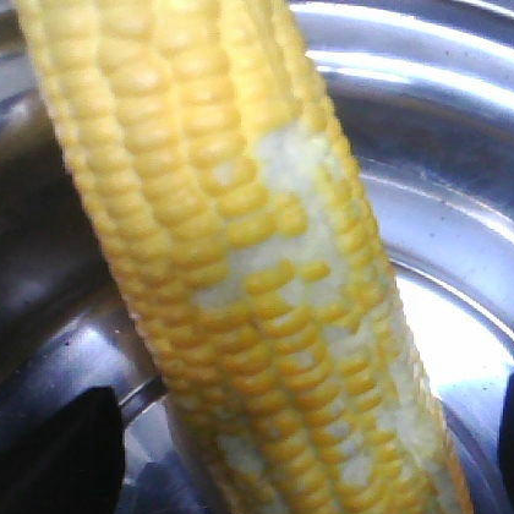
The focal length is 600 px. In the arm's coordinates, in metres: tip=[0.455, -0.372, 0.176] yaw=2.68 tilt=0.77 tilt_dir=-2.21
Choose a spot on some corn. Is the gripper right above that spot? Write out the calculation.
Corn: pixel (211, 164)
Going straight down, the gripper lands at: (308, 421)
Offset right in the image ≈ -0.024 m
Offset up in the image ≈ 0.028 m
Image right, in the arm's axes = (cos(yaw), sin(yaw)) = (cos(2.68), sin(2.68)) = (-0.895, 0.445)
Image up, in the arm's axes = (-sin(yaw), cos(yaw)) = (-0.445, -0.895)
Move = offset right × image right + offset up × image up = -0.024 × (-0.895, 0.445) + 0.028 × (-0.445, -0.895) = (0.009, -0.036) m
Goal = tip + move = (0.455, -0.372) + (0.009, -0.036) = (0.464, -0.408) m
Distance to move = √(0.009² + (-0.036)²) = 0.037 m
Lined up (within 0.02 m)? 0.037 ≥ 0.02, so no
